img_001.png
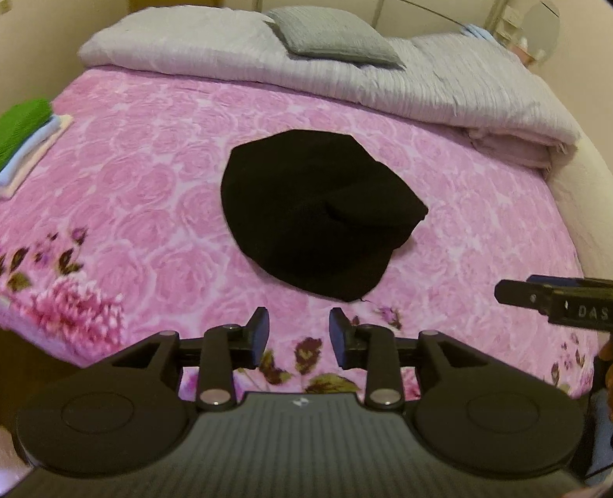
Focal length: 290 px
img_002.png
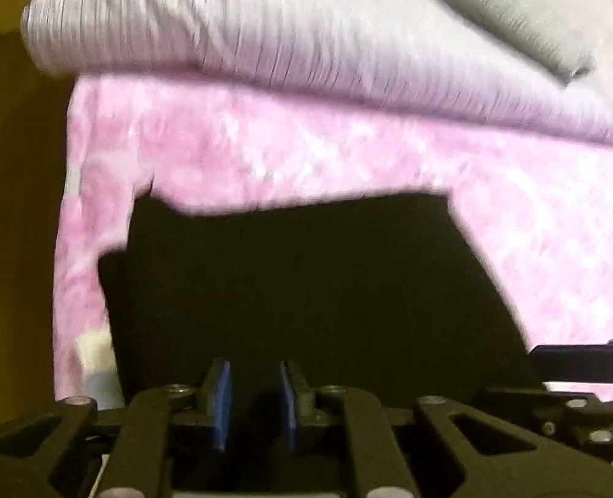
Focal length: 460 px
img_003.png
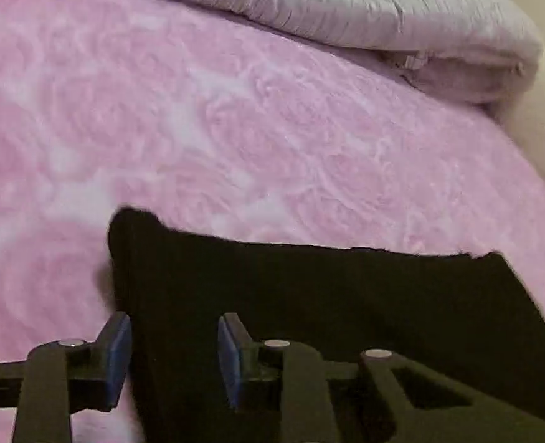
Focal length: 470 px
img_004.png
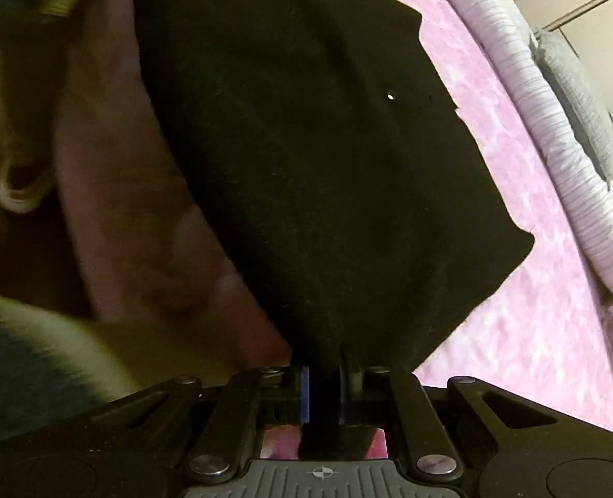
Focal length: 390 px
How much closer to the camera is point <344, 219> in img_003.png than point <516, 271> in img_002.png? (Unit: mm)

82 mm.

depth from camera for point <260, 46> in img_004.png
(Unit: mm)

227 mm.

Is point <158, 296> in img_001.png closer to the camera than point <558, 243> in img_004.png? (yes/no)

Yes.

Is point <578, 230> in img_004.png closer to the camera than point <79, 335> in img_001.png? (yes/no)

No.

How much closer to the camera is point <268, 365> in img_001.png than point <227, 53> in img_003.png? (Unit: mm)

168 mm.

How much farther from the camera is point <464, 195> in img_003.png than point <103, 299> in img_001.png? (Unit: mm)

284 mm.

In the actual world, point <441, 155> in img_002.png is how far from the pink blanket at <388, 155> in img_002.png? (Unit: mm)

97 mm.

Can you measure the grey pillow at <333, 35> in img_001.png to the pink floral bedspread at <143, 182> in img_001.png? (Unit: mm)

738 mm.

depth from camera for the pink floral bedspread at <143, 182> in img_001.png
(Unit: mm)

553 mm.

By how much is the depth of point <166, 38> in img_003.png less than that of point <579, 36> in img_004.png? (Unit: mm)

979 mm.

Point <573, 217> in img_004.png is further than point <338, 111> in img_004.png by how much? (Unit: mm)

503 mm.

